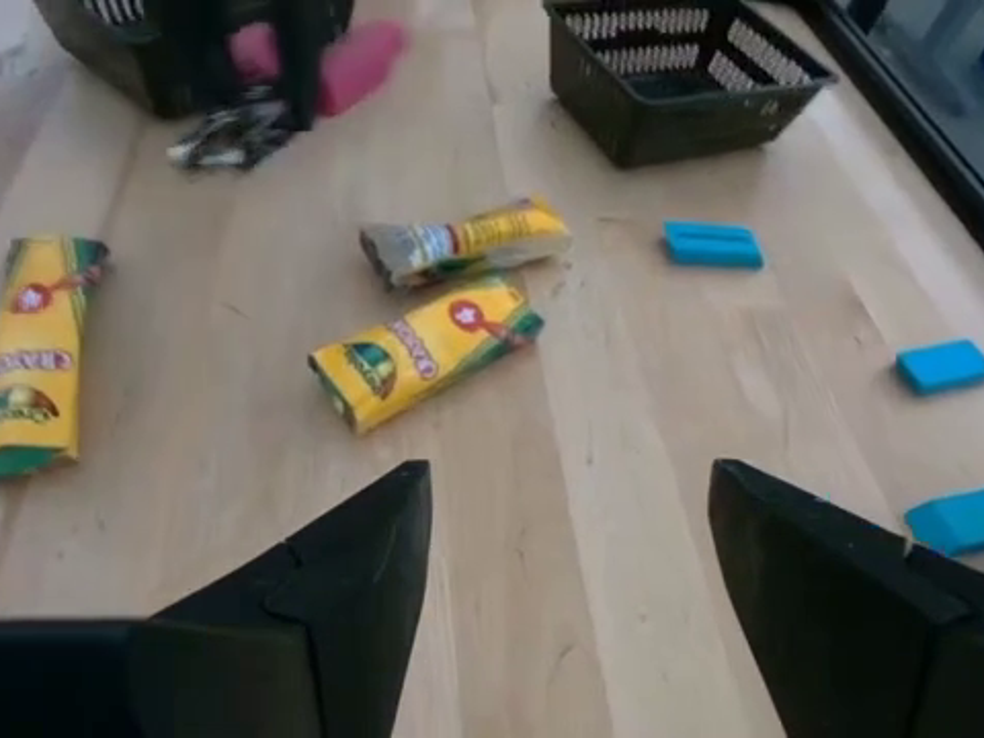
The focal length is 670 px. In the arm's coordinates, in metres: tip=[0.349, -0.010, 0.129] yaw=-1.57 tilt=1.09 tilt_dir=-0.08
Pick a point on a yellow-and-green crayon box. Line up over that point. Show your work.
Yellow-and-green crayon box: at (17, 437)
Going straight down, the gripper lands at: (478, 708)
Offset right in the image ≈ -0.153 m
Offset up in the image ≈ 0.065 m
Image right, in the arm's axes = (cos(yaw), sin(yaw)) = (cos(-1.57), sin(-1.57)) = (0.001, -1.000)
Image up, in the arm's axes = (-sin(yaw), cos(yaw)) = (1.000, 0.001)
Move = offset right * image right + offset up * image up = -0.153 * (0.001, -1.000) + 0.065 * (1.000, 0.001) = (0.065, 0.153) m
New position = tip + move = (0.349, -0.010) + (0.065, 0.153) = (0.414, 0.143) m
Distance to move = sqrt(0.065^2 + 0.153^2) = 0.166 m
Lined up before the move (within 0.02 m)? 0.166 >= 0.02, so no
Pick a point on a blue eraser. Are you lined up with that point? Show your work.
Blue eraser: at (982, 519)
Going straight down, the gripper lands at: (478, 708)
Offset right in the image ≈ 0.206 m
Offset up in the image ≈ 0.078 m
Image right, in the arm's axes = (cos(yaw), sin(yaw)) = (cos(-1.57), sin(-1.57)) = (0.001, -1.000)
Image up, in the arm's axes = (-sin(yaw), cos(yaw)) = (1.000, 0.001)
Move = offset right * image right + offset up * image up = 0.206 * (0.001, -1.000) + 0.078 * (1.000, 0.001) = (0.078, -0.206) m
New position = tip + move = (0.349, -0.010) + (0.078, -0.206) = (0.427, -0.216) m
Distance to move = sqrt(0.078^2 + (-0.206)^2) = 0.220 m
Lined up (within 0.02 m)? 0.220 >= 0.02, so no
